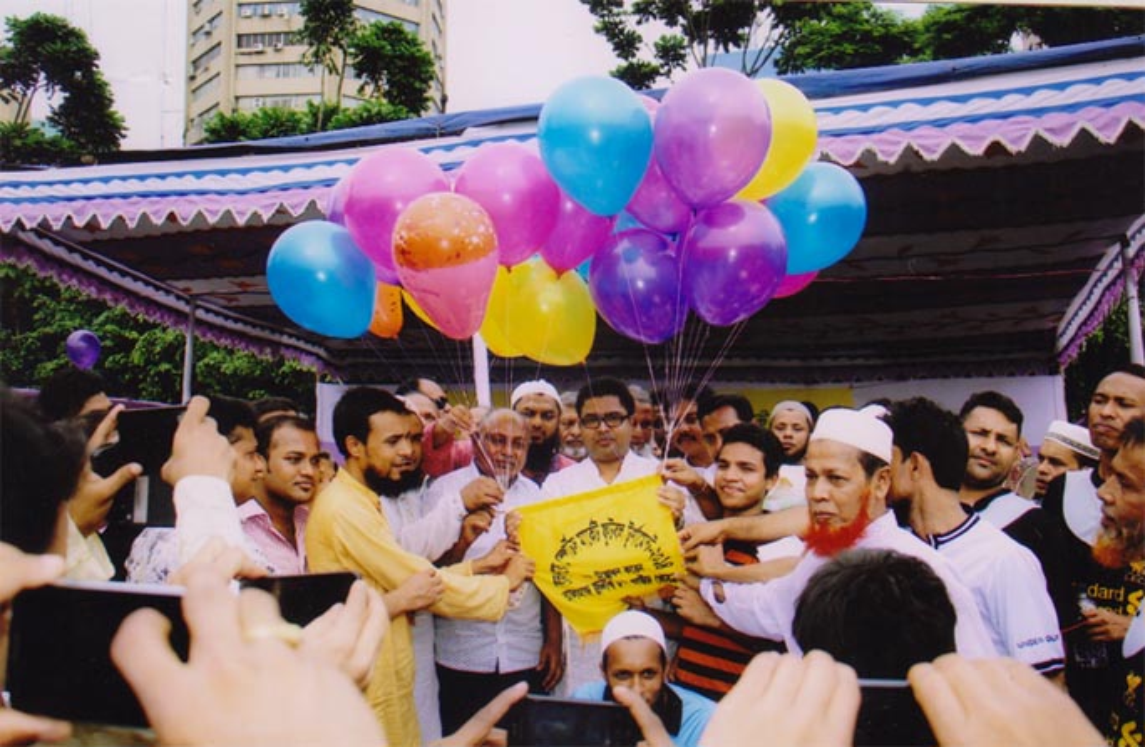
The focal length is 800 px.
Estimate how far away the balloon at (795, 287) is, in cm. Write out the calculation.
Edges: (773, 296), (817, 272)
Actual span ≈ 20.1 cm
Span in the image = √((817 - 773)² + (296 - 272)²) = 50 px
Distance = focal length · actual span / span in the image = 800 · 20.1 / 50 = 321.6 cm
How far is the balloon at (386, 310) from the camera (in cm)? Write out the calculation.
Edges: (393, 285), (384, 338)
Actual span ≈ 23.7 cm
Span in the image = √((393 - 384)² + (338 - 285)²) = 54 px
Distance = focal length · actual span / span in the image = 800 · 23.7 / 54 = 351.1 cm
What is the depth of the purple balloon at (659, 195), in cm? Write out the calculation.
Edges: (655, 161), (628, 214)
Actual span ≈ 20.9 cm
Span in the image = √((655 - 628)² + (214 - 161)²) = 59 px
Distance = focal length · actual span / span in the image = 800 · 20.9 / 59 = 283.4 cm
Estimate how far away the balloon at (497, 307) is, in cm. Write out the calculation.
Edges: (499, 266), (509, 358)
Actual span ≈ 36.8 cm
Span in the image = √((509 - 499)² + (358 - 266)²) = 93 px
Distance = focal length · actual span / span in the image = 800 · 36.8 / 93 = 316.6 cm
